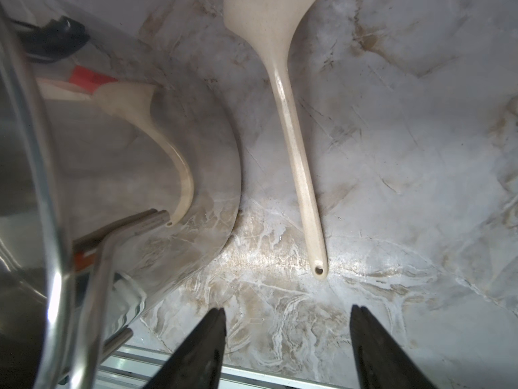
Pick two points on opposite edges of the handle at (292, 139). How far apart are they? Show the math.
Physical span: about 19.5 cm
Endpoints: (275, 61), (323, 278)
Apparent span = sqrt((323 - 275)^2 + (278 - 61)^2) = 222 px
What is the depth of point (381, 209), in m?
0.213
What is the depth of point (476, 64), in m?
0.178
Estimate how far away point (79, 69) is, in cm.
11.8
